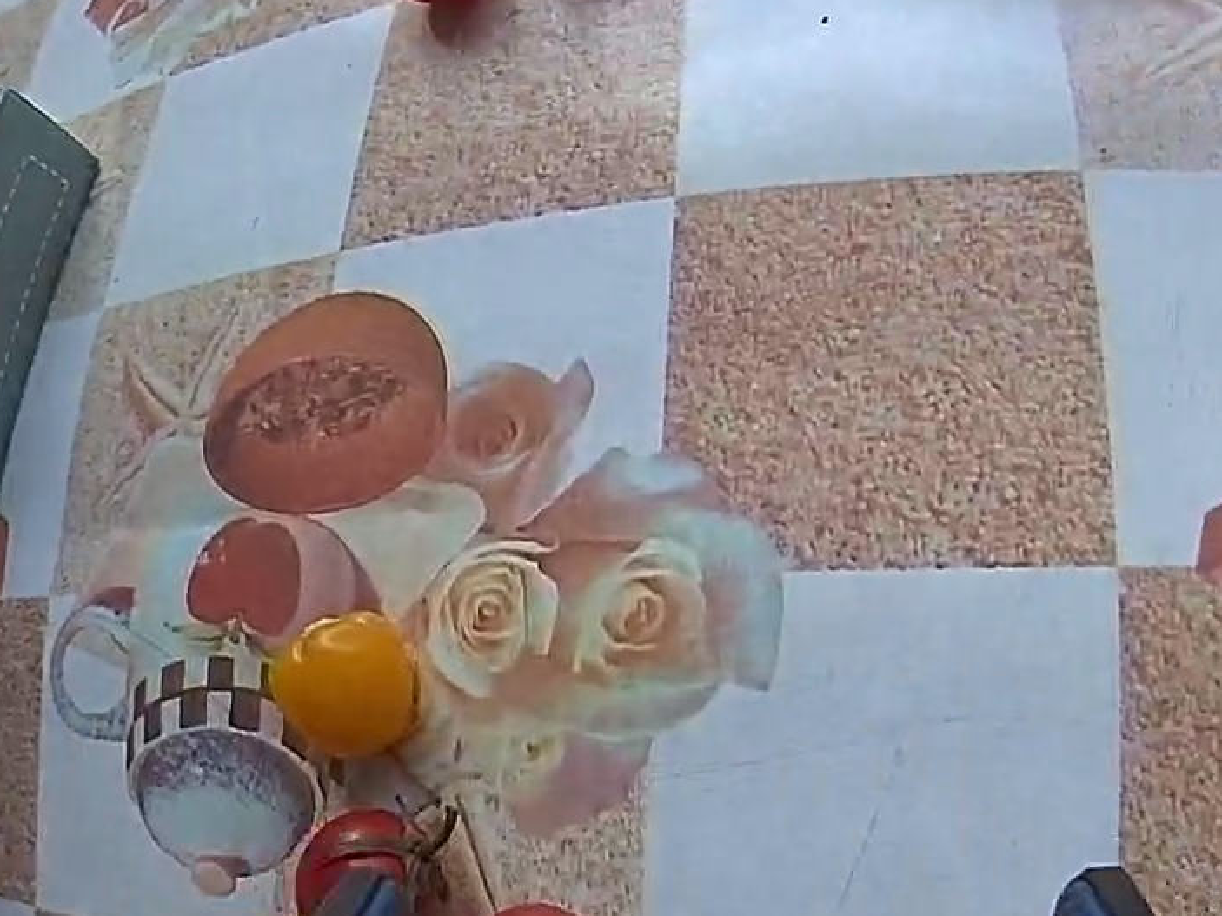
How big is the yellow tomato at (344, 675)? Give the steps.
Actual span ~ 2.2 cm
Endpoints: (334, 616), (359, 760)
Span in pixels = sqrt((359 - 334)**2 + (760 - 616)**2) = 146 px
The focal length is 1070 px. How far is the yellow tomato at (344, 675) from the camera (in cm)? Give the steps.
Depth = focal length * actual span / span in pixels = 1070 * 2.2 / 146 = 16.1 cm
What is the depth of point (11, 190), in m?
0.18
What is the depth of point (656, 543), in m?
0.16
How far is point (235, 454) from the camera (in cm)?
18.0
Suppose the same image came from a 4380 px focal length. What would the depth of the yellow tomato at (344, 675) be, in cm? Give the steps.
Depth = focal length * actual span / span in pixels = 4380 * 2.2 / 146 = 66.0 cm
